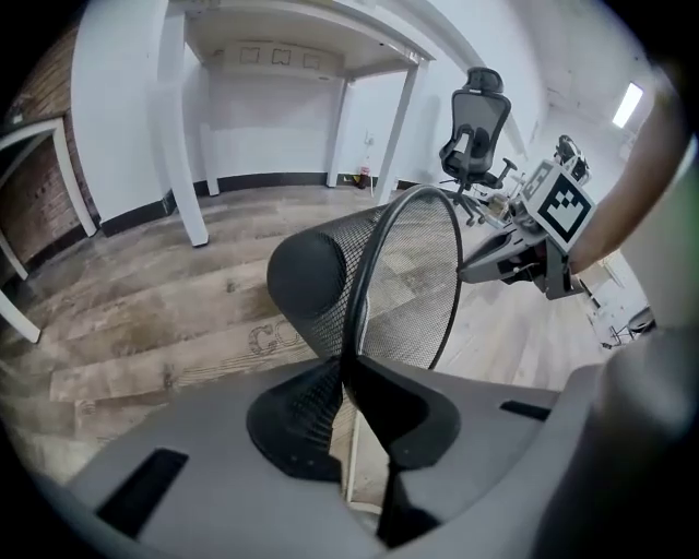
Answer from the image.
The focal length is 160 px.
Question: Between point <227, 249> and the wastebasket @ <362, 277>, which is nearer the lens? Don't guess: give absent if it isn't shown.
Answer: the wastebasket @ <362, 277>

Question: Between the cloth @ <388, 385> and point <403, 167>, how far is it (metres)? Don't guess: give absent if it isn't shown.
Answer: absent

